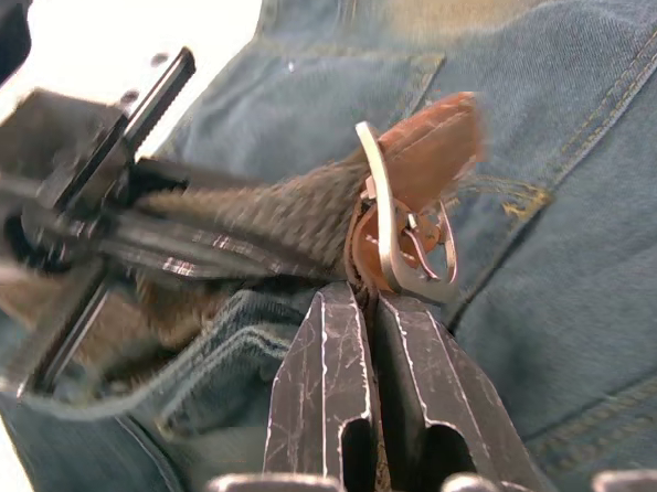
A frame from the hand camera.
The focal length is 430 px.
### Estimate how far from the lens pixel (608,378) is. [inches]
Around 5.1 in.

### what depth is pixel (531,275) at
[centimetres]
Around 15.2 cm.

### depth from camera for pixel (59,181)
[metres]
Around 0.114 m.

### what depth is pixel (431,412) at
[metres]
Around 0.060 m.

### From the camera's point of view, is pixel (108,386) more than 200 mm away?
No.

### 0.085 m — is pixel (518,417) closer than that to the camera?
No.

